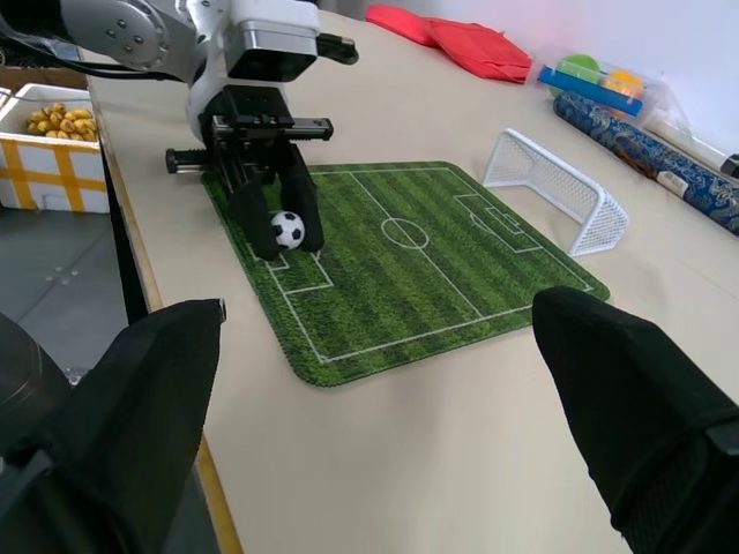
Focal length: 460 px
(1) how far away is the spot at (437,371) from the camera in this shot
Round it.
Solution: It's roughly 22 cm from the lens.
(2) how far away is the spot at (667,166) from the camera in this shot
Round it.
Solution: It's roughly 52 cm from the lens.
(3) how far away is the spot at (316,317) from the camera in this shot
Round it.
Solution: It's roughly 23 cm from the lens.
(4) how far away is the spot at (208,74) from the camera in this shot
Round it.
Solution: It's roughly 27 cm from the lens.
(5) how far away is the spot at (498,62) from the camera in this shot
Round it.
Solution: It's roughly 81 cm from the lens.
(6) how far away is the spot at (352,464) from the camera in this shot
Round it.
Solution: It's roughly 18 cm from the lens.
